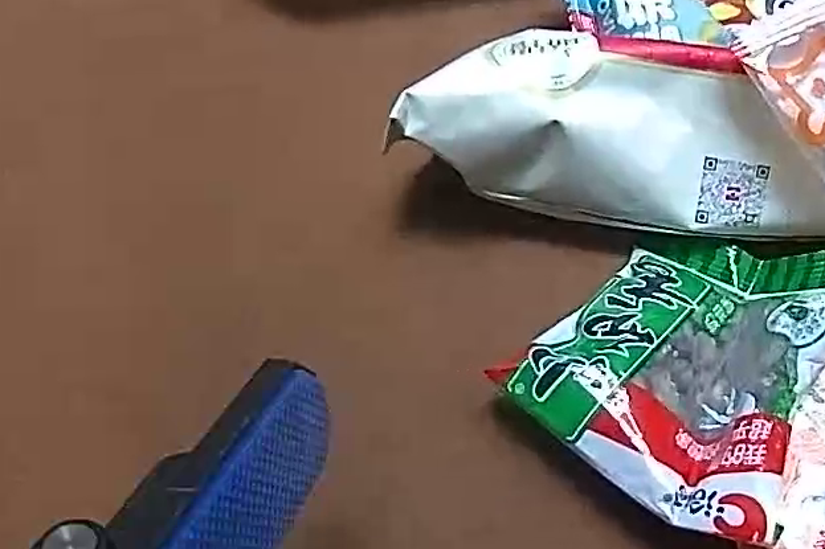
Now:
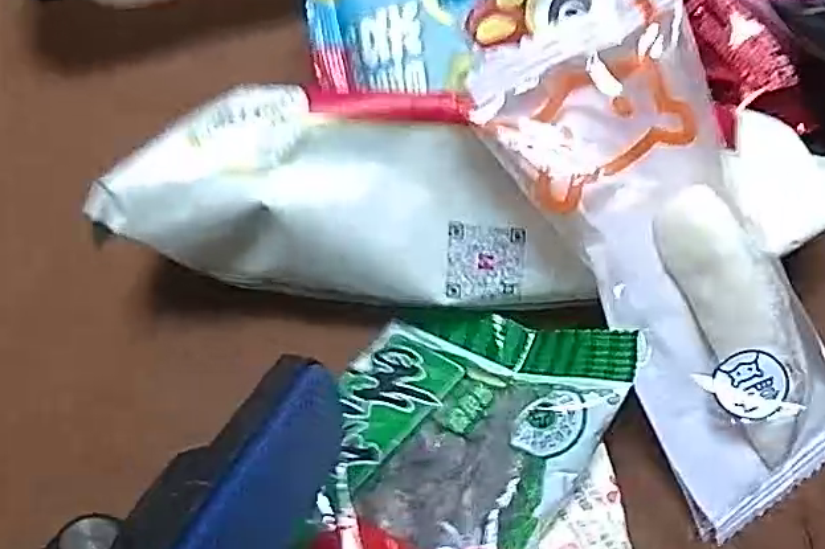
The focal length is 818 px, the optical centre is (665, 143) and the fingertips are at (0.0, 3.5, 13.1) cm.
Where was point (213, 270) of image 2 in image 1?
[483, 187]
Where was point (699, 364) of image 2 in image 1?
out of view
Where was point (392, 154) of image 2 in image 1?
[663, 92]
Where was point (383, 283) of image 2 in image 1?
[642, 205]
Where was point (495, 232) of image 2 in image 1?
[744, 167]
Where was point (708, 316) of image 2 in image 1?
out of view
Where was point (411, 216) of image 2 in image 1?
[673, 147]
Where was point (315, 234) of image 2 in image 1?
[592, 155]
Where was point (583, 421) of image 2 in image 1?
out of view
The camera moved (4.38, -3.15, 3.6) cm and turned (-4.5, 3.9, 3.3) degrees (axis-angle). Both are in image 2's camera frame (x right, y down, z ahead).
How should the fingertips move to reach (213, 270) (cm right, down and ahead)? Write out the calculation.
Match in image 1: (483, 187)
Lens distortion: too large to triangulate
Estimated depth ≈ 16.5 cm
Right of the camera ≈ -10.3 cm
Down from the camera ≈ 2.9 cm
Offset = (right, down, depth) - fingertips = (-10.3, 2.9, 16.5) - (0.0, 3.5, 13.1) = (-10.3, -0.6, 3.4) cm
Would closing now pinch that exact spot? no
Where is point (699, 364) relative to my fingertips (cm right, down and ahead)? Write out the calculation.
Match in image 1: out of view, so can't triangulate
Estimated depth ≈ 17.0 cm
Right of the camera = (x - centre x) × depth / focal length = (699 - 665) × 17.0 / 818 = 0.7 cm
Down from the camera = (y - centre y) × depth / focal length = (364 - 143) × 17.0 / 818 = 4.6 cm
Offset = (right, down, depth) - fingertips = (0.7, 4.6, 17.0) - (0.0, 3.5, 13.1) = (0.7, 1.1, 3.9) cm
Would closing now pinch that exact spot? no
